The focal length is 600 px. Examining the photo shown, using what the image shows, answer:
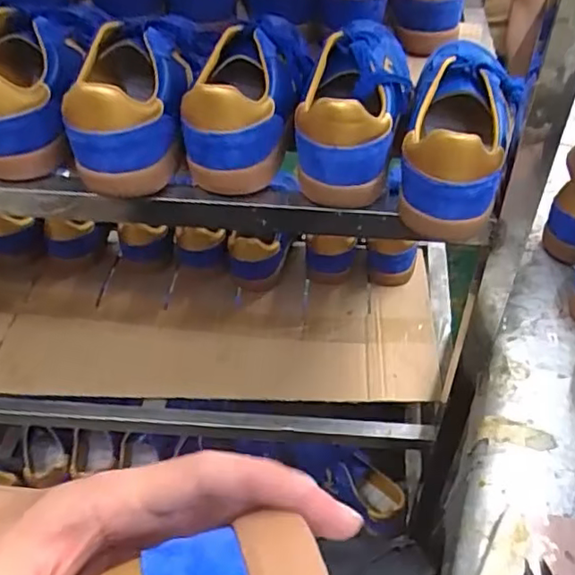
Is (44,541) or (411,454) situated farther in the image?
(411,454)

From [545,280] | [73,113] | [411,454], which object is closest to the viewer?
[73,113]

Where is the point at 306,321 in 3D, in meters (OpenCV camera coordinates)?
(0.030, 0.051, 0.903)

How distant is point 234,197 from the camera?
1.664 feet

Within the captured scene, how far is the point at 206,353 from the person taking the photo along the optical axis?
845mm

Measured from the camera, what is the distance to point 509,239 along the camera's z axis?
1.591 feet

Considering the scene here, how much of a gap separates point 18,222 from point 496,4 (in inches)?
52.80

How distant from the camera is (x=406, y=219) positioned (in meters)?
0.456

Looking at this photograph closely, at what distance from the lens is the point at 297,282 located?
912mm

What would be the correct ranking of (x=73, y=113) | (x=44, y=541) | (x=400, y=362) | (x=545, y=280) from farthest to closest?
(x=400, y=362), (x=545, y=280), (x=73, y=113), (x=44, y=541)

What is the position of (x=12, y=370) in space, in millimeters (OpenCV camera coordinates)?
(-371, 113, 859)

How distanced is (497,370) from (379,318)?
323 millimetres

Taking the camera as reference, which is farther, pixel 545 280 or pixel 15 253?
pixel 15 253

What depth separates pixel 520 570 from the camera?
16.53 inches

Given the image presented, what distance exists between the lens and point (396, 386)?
2.593 feet

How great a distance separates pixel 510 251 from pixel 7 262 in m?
0.789

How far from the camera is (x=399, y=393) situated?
783mm

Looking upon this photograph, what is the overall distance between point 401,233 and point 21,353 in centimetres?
60.7

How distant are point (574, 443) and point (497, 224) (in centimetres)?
20.5

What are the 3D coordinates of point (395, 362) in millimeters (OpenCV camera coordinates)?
(151, 104, 816)

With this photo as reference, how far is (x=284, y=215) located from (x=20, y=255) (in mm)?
629

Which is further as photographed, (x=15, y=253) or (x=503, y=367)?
(x=15, y=253)

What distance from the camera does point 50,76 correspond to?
0.531 meters
